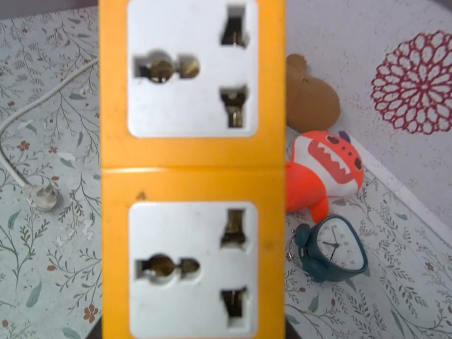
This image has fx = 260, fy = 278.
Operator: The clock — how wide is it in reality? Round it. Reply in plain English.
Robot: Looks like 10cm.
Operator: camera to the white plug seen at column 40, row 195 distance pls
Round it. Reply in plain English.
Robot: The white plug seen at column 40, row 195 sits about 36cm away.
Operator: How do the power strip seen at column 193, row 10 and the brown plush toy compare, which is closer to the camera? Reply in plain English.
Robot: The power strip is closer to the camera.
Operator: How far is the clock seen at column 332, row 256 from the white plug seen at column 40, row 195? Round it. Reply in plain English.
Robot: They're about 44cm apart.
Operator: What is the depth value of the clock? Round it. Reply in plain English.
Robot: It's roughly 39cm from the lens.
